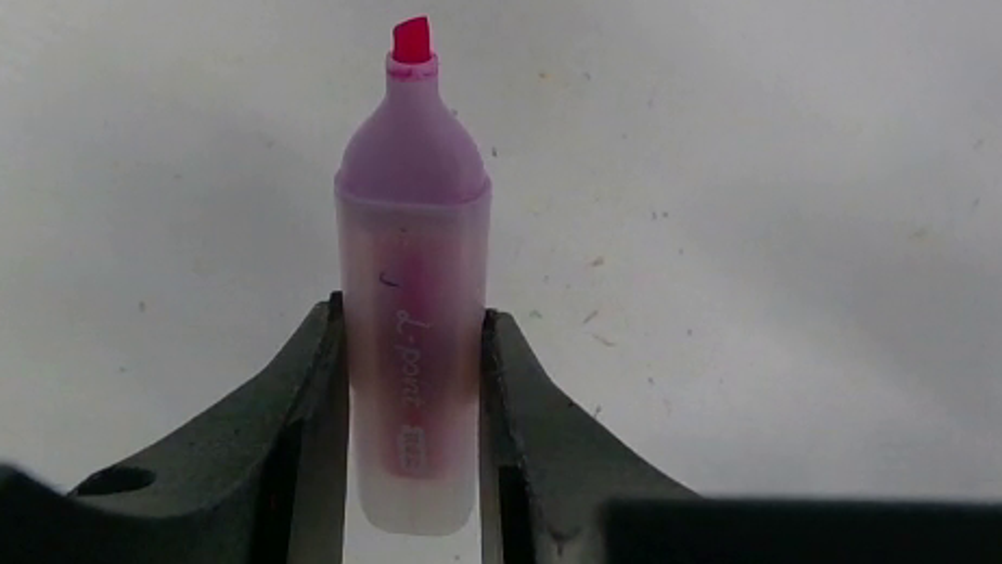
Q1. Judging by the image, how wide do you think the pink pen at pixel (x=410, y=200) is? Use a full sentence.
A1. A gripper closing on the pink pen at pixel (x=410, y=200) needs an opening of about 2.3 centimeters.

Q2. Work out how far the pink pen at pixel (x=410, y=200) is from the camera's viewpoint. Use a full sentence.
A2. In this image, the depth of the pink pen at pixel (x=410, y=200) is roughly 12.4 centimeters.

